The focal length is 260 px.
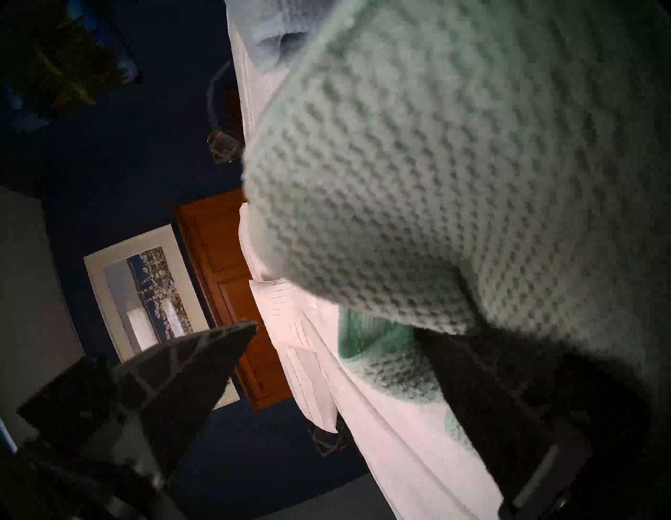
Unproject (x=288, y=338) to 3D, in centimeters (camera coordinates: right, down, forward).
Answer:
(-20.4, 36.5, 114.5)

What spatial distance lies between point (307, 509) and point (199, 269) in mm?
2278

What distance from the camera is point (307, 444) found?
6.586 ft

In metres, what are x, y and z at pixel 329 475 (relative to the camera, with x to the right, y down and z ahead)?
(-0.033, 1.956, 2.056)

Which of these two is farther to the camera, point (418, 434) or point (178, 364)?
point (418, 434)

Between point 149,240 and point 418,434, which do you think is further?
point 149,240

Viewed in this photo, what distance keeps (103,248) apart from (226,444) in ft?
5.917

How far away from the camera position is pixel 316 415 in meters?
1.272

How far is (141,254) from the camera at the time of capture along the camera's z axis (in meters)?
1.720

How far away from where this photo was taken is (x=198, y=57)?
109.1cm

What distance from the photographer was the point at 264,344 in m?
1.843

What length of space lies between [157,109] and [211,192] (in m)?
0.634

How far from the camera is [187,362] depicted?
6.8cm

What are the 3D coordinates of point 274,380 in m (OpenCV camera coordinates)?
(-0.447, 0.922, 1.866)

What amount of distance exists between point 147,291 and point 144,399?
2151 millimetres

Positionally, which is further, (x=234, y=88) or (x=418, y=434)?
(x=234, y=88)

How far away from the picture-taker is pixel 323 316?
0.437 metres

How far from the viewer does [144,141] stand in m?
1.526

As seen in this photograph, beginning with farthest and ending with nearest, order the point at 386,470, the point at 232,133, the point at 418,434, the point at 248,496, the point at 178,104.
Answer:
the point at 248,496 → the point at 232,133 → the point at 178,104 → the point at 386,470 → the point at 418,434

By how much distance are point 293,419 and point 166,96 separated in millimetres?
2426

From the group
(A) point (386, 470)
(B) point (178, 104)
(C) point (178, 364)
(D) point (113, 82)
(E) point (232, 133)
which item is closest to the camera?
(C) point (178, 364)

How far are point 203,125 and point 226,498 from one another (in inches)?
121.07

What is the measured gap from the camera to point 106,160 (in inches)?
59.76
